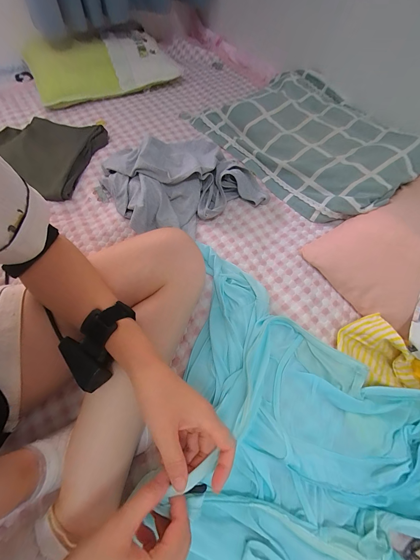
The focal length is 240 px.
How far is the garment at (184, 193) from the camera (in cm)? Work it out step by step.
Edges: (103, 193), (267, 193)
Actual size ~ 35.1 cm
Size in pixels = 267 - 103 = 164 px
Distance from the camera = focal length * actual size / size in pixels = 240 * 35.1 / 164 = 51.4 cm
